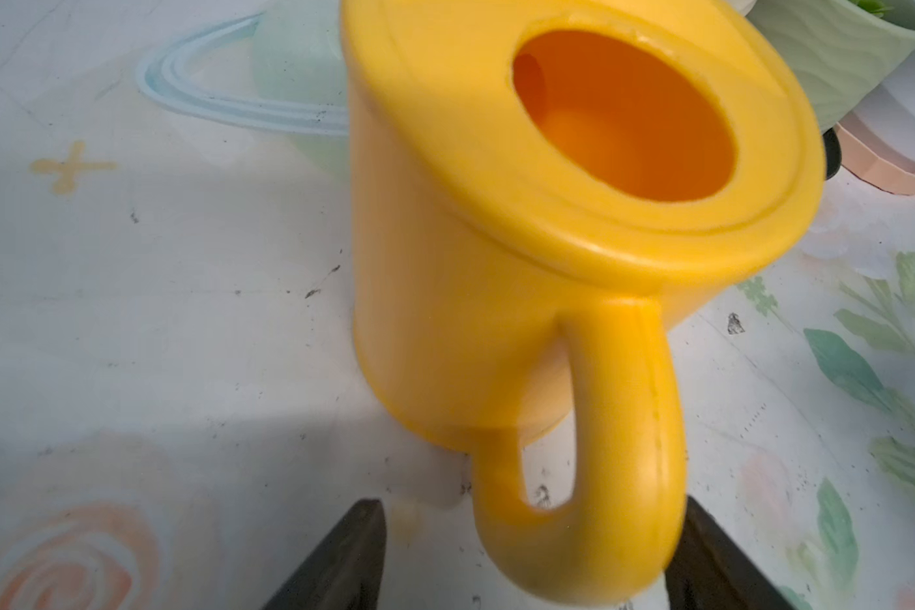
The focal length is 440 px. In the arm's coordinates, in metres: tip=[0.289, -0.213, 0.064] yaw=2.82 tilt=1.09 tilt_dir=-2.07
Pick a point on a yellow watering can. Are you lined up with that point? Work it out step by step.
Yellow watering can: at (526, 270)
Where the gripper would land if lowered straight down: (523, 504)
Error right in the image ≈ -0.017 m
Error up in the image ≈ 0.022 m
Image right, in the arm's axes = (cos(yaw), sin(yaw)) = (cos(2.82), sin(2.82)) = (-0.949, 0.316)
Image up, in the arm's axes = (-sin(yaw), cos(yaw)) = (-0.316, -0.949)
Move = error right * image right + error up * image up = -0.017 * (-0.949, 0.316) + 0.022 * (-0.316, -0.949) = (0.009, -0.026) m
Target = tip + move = (0.289, -0.213) + (0.009, -0.026) = (0.298, -0.239) m
Distance to move = sqrt(0.009^2 + (-0.026)^2) = 0.028 m
Lined up (within 0.02 m)? 0.028 >= 0.02, so no
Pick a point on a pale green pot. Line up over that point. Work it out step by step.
Pale green pot: at (839, 47)
Where the gripper would land if lowered straight down: (523, 504)
Error right in the image ≈ 0.163 m
Error up in the image ≈ 0.198 m
Image right, in the arm's axes = (cos(yaw), sin(yaw)) = (cos(2.82), sin(2.82)) = (-0.949, 0.316)
Image up, in the arm's axes = (-sin(yaw), cos(yaw)) = (-0.316, -0.949)
Move = error right * image right + error up * image up = 0.163 * (-0.949, 0.316) + 0.198 * (-0.316, -0.949) = (-0.217, -0.136) m
Target = tip + move = (0.289, -0.213) + (-0.217, -0.136) = (0.072, -0.349) m
Distance to move = sqrt((-0.217)^2 + (-0.136)^2) = 0.256 m
Lined up before moving (within 0.02 m)? 0.256 >= 0.02, so no
